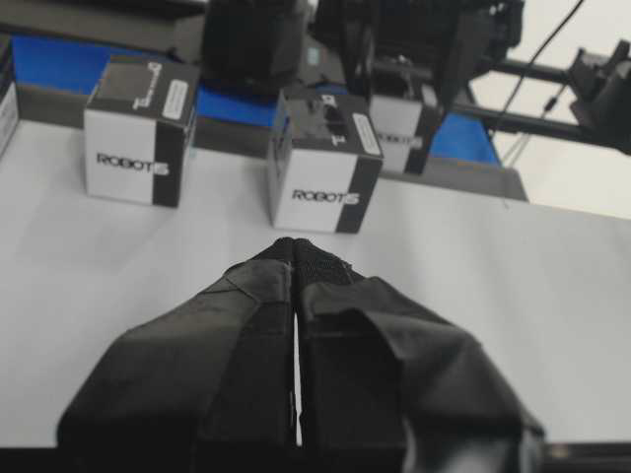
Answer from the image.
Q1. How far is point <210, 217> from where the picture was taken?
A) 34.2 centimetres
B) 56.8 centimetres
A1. A)

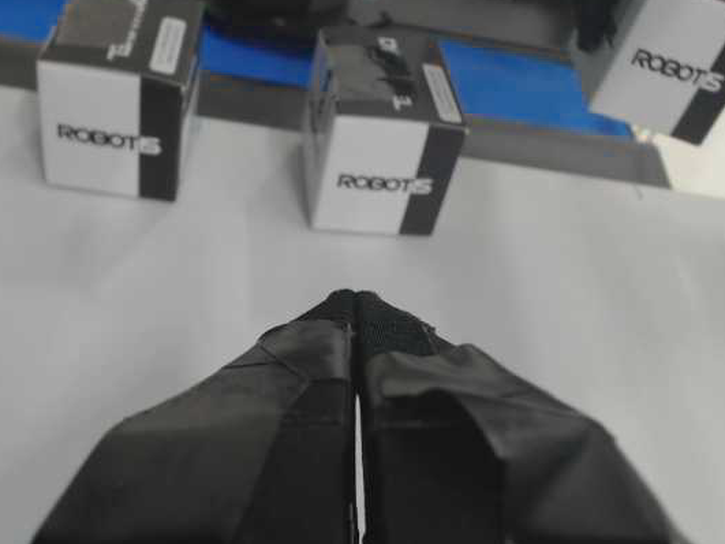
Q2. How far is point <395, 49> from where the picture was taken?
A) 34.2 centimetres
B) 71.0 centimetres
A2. A)

